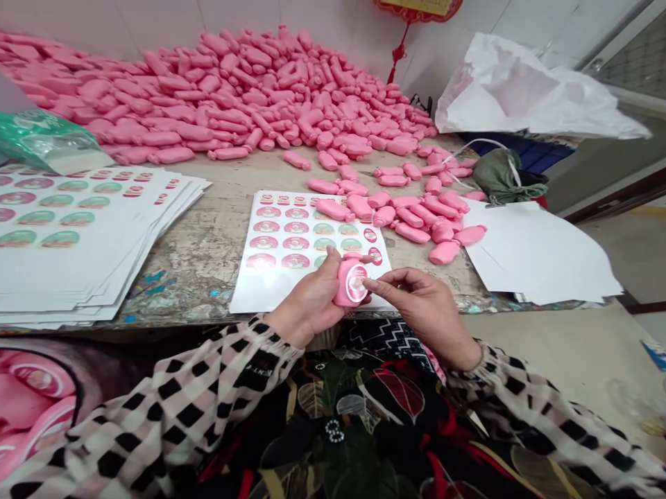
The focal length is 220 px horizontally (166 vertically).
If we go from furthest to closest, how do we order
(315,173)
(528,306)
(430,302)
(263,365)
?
(315,173) → (528,306) → (430,302) → (263,365)

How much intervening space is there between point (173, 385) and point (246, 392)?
0.055 meters

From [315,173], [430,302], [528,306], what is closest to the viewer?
[430,302]

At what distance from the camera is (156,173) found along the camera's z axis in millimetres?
434

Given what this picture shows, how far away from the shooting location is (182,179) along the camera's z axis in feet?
1.431

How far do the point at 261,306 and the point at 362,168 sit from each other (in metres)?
0.540

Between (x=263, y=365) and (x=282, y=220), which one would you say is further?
(x=282, y=220)

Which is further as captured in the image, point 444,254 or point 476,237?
point 476,237

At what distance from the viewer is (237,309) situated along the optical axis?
0.303m

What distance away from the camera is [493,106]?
77.1 centimetres

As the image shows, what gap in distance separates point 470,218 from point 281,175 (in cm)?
47.8

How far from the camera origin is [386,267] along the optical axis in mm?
382

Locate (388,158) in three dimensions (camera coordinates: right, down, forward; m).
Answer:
(0.172, -0.375, 0.666)

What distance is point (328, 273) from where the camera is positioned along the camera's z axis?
0.810 feet

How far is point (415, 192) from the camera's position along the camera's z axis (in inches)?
21.90

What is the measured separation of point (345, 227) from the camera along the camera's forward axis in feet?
1.405

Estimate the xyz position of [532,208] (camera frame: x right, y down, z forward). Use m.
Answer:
(0.513, -0.140, 0.538)

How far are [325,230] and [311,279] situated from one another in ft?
0.644

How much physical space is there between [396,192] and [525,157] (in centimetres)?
84.5

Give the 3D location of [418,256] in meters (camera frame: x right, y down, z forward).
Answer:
(0.168, 0.018, 0.420)

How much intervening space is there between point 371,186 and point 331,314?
454mm

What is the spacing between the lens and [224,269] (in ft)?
1.143

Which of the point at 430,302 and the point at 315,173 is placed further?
the point at 315,173
